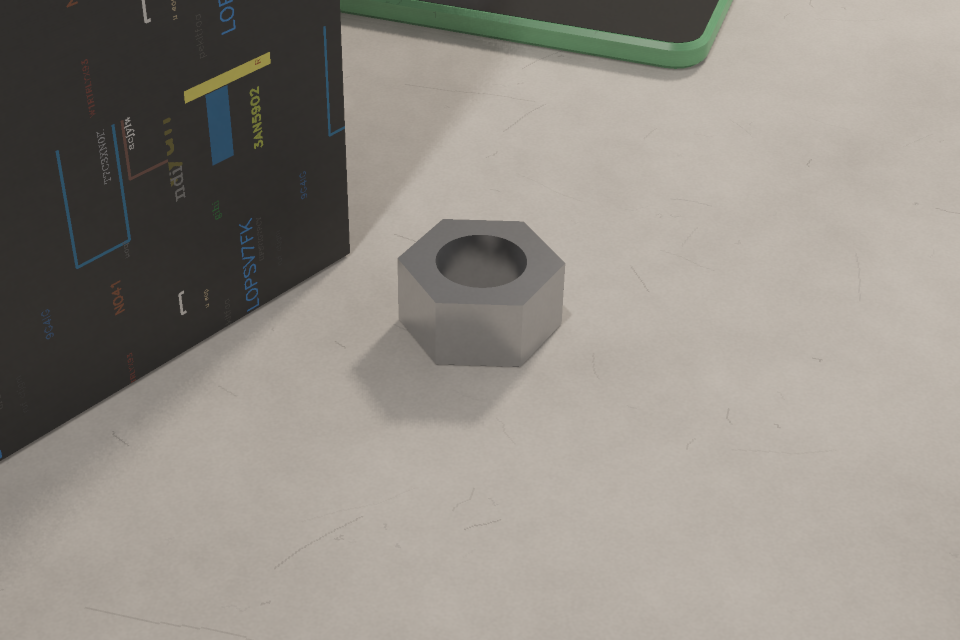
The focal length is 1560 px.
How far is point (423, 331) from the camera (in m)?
0.341
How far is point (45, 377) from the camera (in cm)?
31.2
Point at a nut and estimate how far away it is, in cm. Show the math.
Pixel: (480, 313)
Edges: (398, 290), (562, 295)
Span in the image = √((562 - 398)² + (295 - 290)²) = 164 px
True span ≈ 3.6 cm
Distance from the camera = focal length · true span / span in the image = 1560 · 3.6 / 164 = 34.2 cm
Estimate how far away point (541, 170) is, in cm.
40.5
